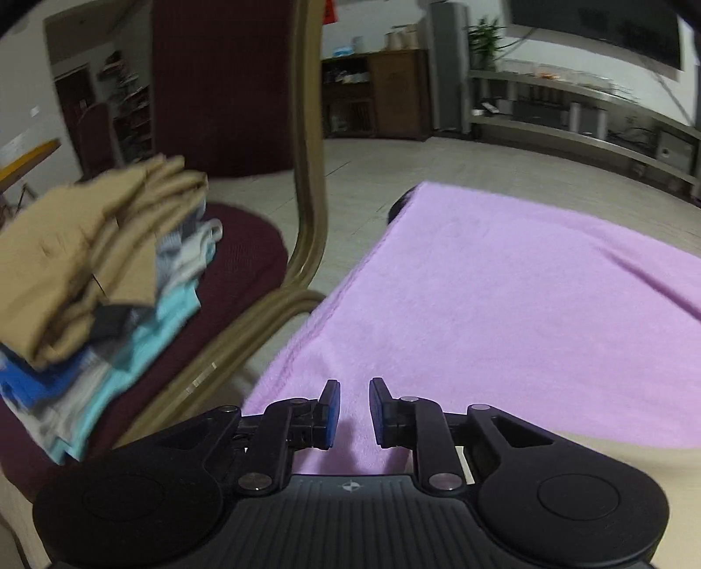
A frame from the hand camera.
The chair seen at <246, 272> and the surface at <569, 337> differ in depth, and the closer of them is the surface at <569, 337>.
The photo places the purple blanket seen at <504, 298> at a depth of 264 mm.
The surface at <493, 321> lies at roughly 246 mm from the camera.
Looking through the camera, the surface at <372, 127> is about 2030 mm away.
